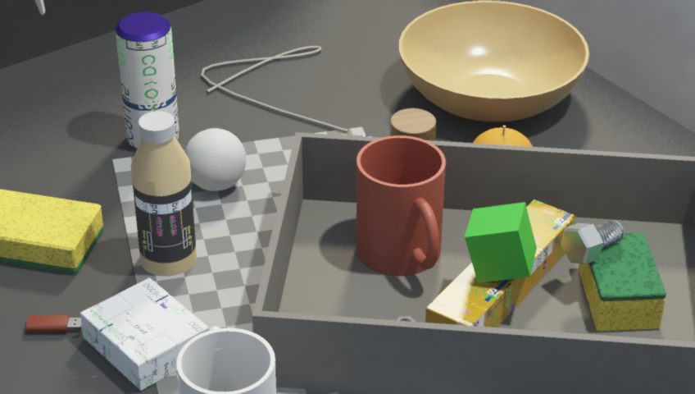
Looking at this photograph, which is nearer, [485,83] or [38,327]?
[38,327]

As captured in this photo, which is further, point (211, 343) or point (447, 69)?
point (447, 69)

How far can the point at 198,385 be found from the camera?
1.134m

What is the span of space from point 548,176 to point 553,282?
0.358 ft

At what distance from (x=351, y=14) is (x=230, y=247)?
44.7 cm

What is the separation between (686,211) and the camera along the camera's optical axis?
1.386 metres

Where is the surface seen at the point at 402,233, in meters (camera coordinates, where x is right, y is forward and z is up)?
(0.048, 1.304, -0.032)

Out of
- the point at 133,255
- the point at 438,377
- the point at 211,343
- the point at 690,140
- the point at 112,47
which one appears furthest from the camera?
the point at 112,47

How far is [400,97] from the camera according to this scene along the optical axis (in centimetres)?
157.8

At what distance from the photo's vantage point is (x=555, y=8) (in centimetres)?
182.2

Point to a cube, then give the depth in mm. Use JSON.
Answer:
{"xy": [501, 242], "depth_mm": 1237}

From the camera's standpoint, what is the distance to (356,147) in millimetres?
1382

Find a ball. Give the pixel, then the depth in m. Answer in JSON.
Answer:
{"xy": [215, 159], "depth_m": 1.400}

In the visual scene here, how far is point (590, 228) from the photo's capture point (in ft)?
4.176

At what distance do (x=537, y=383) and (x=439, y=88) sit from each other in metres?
0.392

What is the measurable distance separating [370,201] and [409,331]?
0.164m

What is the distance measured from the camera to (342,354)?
1193 mm

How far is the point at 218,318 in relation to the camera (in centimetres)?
129.1

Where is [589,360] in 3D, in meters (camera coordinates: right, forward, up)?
(0.190, 1.170, -0.128)
